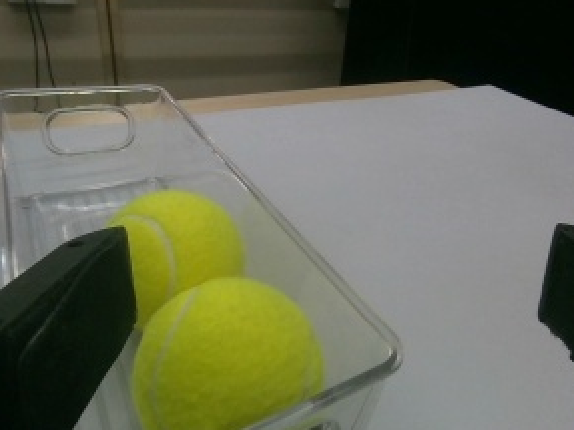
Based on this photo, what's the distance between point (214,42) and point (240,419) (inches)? ~63.4 inches
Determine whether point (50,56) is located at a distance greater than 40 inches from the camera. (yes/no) Yes
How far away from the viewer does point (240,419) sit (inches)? ~5.1 inches
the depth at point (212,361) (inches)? ~5.2 inches
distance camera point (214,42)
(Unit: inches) ~61.6 inches
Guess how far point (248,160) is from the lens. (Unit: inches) ~15.0 inches
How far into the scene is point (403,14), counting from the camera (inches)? ~52.3 inches
